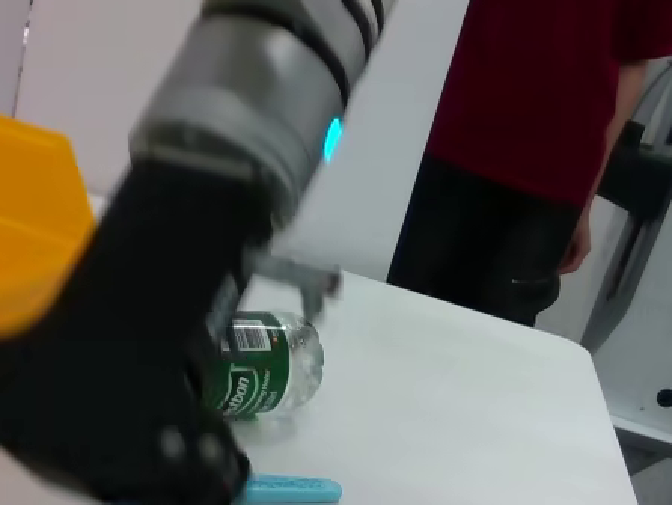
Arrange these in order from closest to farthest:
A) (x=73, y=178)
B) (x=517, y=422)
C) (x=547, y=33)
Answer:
1. (x=73, y=178)
2. (x=517, y=422)
3. (x=547, y=33)

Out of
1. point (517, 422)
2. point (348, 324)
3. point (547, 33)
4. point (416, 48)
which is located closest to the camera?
point (517, 422)

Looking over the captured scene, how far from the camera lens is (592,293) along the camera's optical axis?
216.3 centimetres

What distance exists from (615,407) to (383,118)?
1.48 m

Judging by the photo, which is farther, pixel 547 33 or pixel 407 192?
pixel 547 33

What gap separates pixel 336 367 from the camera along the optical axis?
64.2cm

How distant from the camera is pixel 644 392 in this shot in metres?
2.12

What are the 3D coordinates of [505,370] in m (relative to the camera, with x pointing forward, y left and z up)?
(0.732, -0.135, -0.094)

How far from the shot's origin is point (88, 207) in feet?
1.83

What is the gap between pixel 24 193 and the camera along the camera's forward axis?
0.56 m

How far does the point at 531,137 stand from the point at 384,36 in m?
0.66

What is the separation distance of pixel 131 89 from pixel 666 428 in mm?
1656

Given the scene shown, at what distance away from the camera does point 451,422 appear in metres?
0.60

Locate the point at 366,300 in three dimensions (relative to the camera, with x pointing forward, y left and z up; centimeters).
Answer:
(81.1, -2.7, -4.3)

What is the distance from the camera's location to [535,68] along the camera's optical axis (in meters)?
1.41

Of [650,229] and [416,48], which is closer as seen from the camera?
[416,48]

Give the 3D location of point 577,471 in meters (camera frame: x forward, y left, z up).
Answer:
(0.585, -0.153, -0.139)

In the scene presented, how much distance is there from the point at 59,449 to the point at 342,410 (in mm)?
358

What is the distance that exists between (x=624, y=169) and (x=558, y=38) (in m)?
0.71

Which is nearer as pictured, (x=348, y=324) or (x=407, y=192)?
(x=348, y=324)

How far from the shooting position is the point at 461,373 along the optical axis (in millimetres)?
698

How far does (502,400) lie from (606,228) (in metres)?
1.63

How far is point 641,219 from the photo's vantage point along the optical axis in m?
2.03
